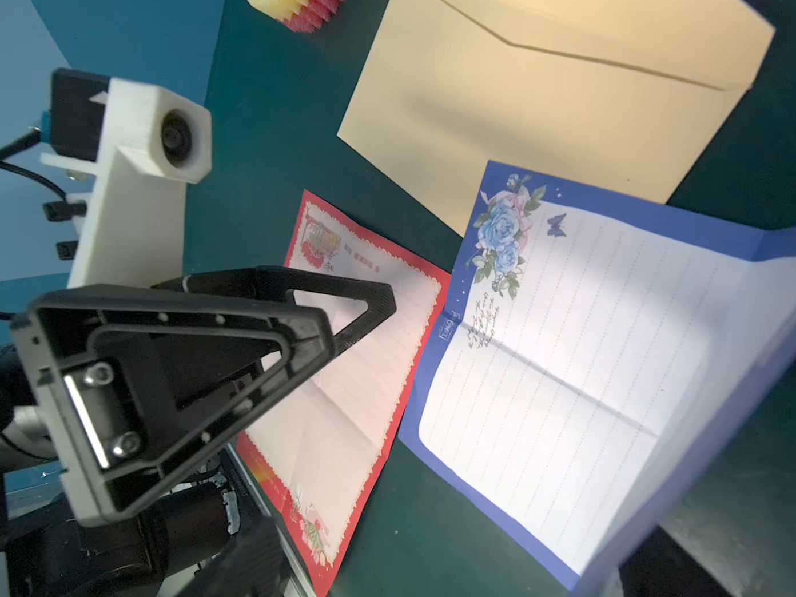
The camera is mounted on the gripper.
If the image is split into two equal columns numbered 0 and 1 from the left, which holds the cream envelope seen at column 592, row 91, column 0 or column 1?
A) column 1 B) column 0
A
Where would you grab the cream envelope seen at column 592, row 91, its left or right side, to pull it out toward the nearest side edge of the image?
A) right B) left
A
